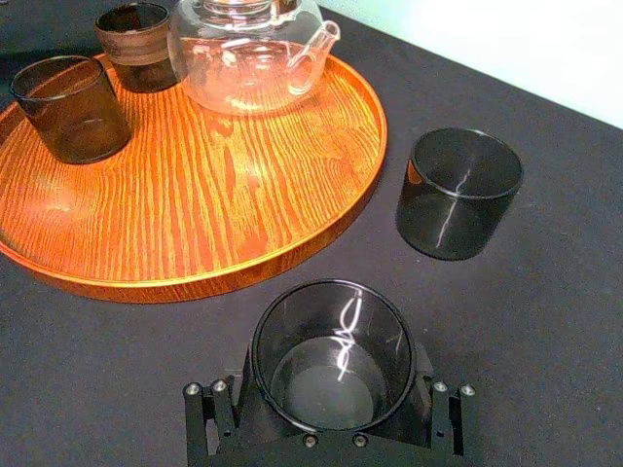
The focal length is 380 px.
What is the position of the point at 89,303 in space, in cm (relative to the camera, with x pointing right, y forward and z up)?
(-13.7, 23.2, -3.9)

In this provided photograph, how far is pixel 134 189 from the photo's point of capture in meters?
0.29

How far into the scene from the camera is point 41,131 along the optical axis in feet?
0.93

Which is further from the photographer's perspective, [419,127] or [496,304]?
[419,127]

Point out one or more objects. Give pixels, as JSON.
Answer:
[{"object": "dark glass", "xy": [332, 354]}]

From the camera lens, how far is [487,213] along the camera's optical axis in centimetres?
21.9

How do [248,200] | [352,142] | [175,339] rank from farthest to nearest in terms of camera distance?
[352,142]
[248,200]
[175,339]

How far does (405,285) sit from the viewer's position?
239mm

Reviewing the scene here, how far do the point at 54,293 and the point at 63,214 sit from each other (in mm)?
66

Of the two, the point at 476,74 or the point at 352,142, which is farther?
the point at 476,74

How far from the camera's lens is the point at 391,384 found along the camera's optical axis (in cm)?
17.6

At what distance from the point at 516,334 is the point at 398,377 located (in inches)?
3.55

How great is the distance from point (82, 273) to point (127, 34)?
22.2 centimetres

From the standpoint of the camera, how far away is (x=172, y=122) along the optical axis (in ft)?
1.14

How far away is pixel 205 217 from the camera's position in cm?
27.1

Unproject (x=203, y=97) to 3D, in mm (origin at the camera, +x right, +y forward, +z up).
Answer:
(-96, 333, 124)

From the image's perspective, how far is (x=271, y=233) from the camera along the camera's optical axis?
261mm

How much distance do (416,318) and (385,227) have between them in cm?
7.2
